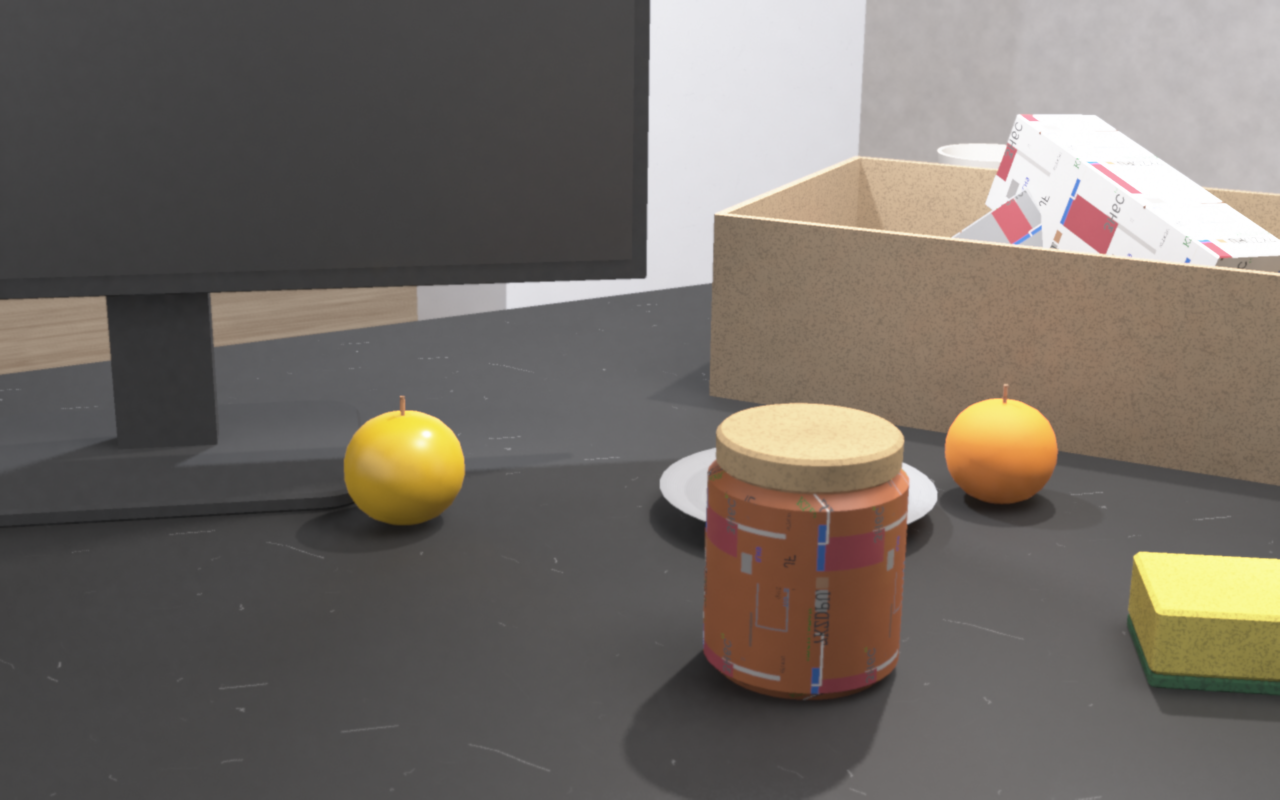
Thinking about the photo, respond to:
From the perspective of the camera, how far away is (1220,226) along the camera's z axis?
3.415ft

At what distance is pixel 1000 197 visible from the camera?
1.15 m

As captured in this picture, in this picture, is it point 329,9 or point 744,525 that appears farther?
point 329,9

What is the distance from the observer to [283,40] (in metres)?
0.92

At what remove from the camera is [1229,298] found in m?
0.96

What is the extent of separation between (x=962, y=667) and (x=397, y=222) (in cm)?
40.9

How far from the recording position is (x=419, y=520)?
0.89m

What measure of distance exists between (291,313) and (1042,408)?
339.4 centimetres

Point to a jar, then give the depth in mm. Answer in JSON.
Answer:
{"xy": [805, 550], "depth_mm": 692}

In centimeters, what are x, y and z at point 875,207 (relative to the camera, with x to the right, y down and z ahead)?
(17.9, -14.6, 131.0)

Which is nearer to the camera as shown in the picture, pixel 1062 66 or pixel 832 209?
pixel 832 209

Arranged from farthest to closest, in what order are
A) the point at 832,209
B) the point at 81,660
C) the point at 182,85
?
1. the point at 832,209
2. the point at 182,85
3. the point at 81,660

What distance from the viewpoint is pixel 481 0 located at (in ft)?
3.07

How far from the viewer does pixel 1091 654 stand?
2.504 ft

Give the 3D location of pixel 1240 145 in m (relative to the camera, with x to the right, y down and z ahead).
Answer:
(1.329, -0.563, 3.821)

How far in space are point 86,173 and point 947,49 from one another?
3.50 meters

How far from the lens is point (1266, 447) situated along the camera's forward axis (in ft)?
3.19

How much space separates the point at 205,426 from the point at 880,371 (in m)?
0.41
